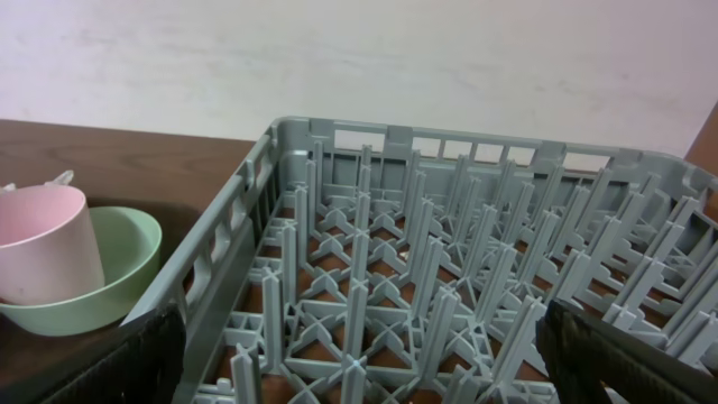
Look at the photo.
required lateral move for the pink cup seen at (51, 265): left
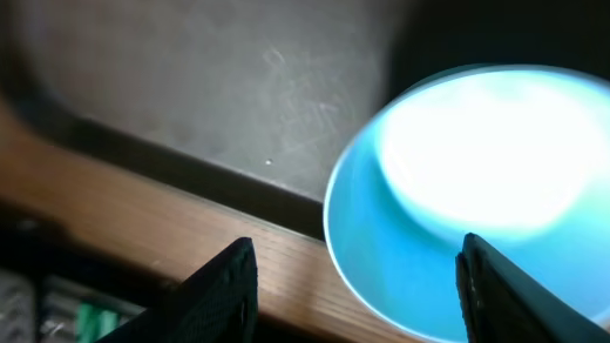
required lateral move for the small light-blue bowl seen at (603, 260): right
